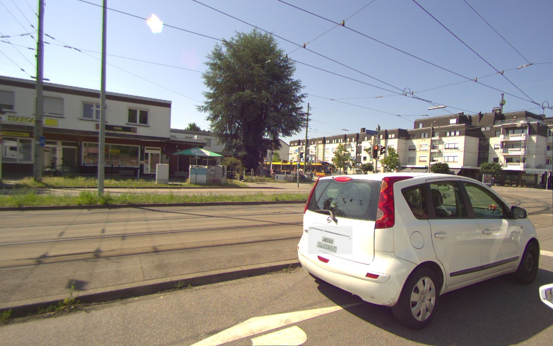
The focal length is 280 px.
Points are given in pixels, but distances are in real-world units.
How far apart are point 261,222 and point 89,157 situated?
23.8m

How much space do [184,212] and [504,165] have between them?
229ft

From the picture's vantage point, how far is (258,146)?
3776 cm

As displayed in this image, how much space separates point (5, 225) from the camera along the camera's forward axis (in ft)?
20.4

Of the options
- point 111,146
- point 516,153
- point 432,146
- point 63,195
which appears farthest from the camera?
point 432,146

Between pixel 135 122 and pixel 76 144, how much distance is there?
517cm

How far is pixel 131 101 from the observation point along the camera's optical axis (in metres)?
24.6

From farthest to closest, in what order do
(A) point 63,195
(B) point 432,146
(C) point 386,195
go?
(B) point 432,146 → (A) point 63,195 → (C) point 386,195

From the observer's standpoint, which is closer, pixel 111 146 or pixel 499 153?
pixel 111 146

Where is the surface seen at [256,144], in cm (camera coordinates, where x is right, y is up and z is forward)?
(-291, 400, 3783)

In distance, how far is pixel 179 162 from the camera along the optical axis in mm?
30019

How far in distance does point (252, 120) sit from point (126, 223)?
101 feet

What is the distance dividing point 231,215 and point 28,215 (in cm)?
518

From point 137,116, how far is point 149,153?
383 cm

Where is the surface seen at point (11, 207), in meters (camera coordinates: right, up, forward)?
(-7.48, -0.87, 7.94)

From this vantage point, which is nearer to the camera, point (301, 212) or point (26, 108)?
point (301, 212)

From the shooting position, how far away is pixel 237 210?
956 cm

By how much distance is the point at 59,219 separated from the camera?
705 cm

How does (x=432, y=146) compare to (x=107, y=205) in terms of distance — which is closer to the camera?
(x=107, y=205)

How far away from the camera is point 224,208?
33.0 feet

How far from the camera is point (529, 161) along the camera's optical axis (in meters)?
56.1

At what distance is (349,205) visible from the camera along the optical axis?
3632 mm

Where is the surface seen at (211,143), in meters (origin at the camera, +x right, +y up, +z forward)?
(-11.88, 5.33, 50.32)
